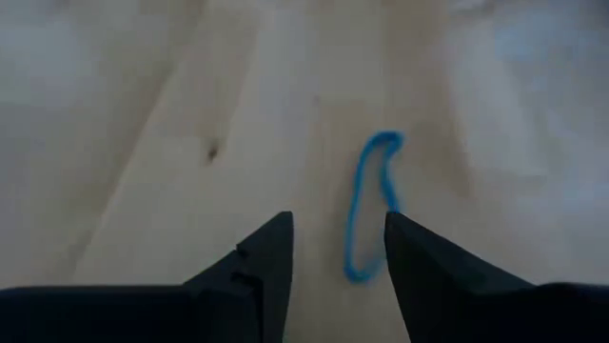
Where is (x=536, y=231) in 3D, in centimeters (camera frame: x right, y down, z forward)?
(11.2, 2.9, 15.0)

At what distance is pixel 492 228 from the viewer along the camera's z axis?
0.149 metres

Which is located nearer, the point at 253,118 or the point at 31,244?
the point at 31,244

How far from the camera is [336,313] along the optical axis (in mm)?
122

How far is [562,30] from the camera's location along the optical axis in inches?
9.80

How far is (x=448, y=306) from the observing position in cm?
6.3

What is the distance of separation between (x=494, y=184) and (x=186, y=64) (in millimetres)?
189

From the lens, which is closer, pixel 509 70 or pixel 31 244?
pixel 31 244

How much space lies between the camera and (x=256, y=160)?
0.156 metres

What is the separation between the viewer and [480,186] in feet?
0.529

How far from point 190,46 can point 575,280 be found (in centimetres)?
24.2

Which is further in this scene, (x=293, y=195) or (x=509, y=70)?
(x=509, y=70)

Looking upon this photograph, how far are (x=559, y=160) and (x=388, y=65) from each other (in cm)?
11.5

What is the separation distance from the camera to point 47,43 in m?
0.185

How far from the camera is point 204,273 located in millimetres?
65

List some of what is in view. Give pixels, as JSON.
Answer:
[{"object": "lone blue band", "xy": [369, 206]}]

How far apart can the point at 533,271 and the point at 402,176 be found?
0.236 feet

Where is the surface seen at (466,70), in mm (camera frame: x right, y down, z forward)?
(109, -70, 211)
